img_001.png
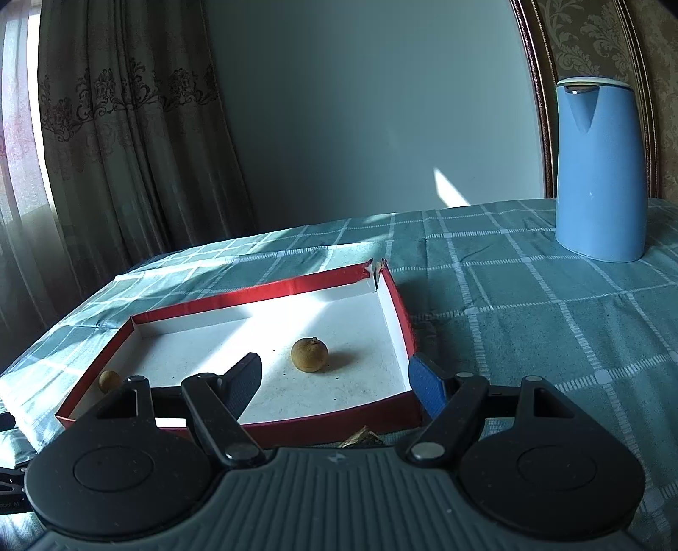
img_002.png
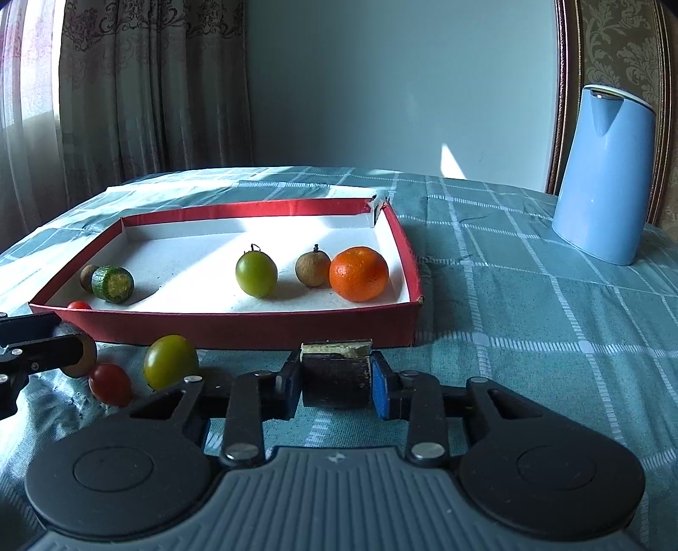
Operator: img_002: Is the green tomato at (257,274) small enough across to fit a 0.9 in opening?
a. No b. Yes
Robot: a
